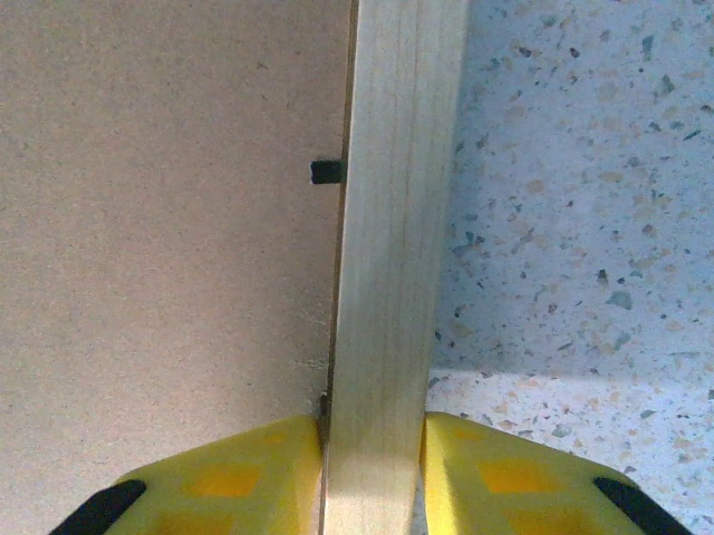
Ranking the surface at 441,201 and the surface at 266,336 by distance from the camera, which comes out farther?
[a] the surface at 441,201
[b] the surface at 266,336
[b]
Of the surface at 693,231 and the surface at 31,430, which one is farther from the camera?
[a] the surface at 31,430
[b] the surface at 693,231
[a]
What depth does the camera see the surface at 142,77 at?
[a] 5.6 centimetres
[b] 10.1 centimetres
[b]
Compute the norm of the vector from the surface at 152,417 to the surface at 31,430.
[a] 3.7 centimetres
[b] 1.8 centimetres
[a]
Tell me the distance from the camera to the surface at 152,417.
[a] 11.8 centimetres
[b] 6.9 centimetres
[a]
